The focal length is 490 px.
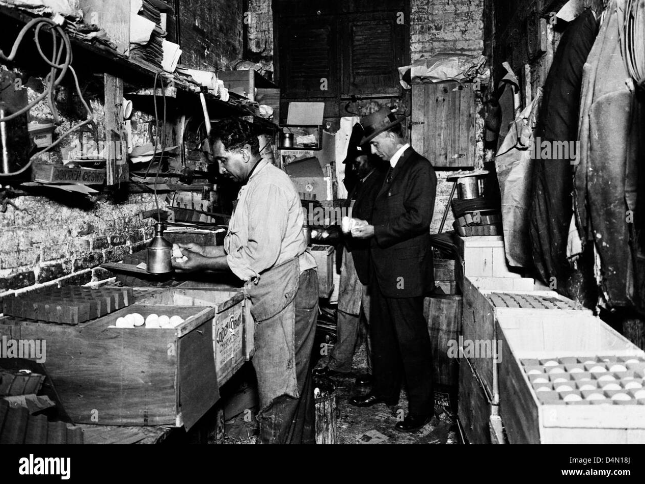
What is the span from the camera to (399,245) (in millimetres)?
3644

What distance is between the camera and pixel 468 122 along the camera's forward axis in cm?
551

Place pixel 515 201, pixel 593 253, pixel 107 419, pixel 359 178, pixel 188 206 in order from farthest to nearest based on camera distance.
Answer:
pixel 359 178, pixel 188 206, pixel 515 201, pixel 593 253, pixel 107 419

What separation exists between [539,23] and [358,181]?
2183mm

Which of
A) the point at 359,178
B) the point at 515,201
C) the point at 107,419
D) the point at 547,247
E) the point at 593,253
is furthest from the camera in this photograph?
the point at 359,178

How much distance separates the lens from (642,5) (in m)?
2.11

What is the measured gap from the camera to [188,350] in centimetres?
201

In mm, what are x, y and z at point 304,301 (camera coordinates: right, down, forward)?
(-109, 361, 2931)

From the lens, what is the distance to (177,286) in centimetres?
301

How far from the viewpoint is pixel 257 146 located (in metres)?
2.81

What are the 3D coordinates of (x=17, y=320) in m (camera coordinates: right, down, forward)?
(-1.30, 0.33, 2.07)

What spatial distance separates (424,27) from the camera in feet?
19.1

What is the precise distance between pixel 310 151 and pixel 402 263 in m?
2.88

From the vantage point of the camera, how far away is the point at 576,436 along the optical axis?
4.47ft

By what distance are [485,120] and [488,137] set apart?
0.98ft

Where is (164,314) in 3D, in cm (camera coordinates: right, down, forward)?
(-80, 36, 246)

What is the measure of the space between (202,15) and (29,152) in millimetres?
3474

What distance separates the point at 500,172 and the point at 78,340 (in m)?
2.89

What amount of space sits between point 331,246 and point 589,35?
2.86m

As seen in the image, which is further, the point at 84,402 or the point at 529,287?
the point at 529,287

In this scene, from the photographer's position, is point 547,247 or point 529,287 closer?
point 547,247

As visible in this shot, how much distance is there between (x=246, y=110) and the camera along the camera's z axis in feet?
15.2

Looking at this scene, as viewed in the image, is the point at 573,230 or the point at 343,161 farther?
the point at 343,161
